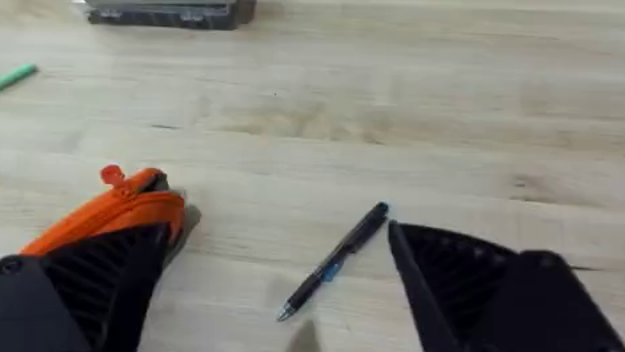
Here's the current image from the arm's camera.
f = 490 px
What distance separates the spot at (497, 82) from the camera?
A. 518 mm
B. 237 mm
A
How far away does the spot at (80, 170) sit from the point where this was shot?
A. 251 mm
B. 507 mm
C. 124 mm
B
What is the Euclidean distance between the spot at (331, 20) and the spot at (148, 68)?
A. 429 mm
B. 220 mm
B
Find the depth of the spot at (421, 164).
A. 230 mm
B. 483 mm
B
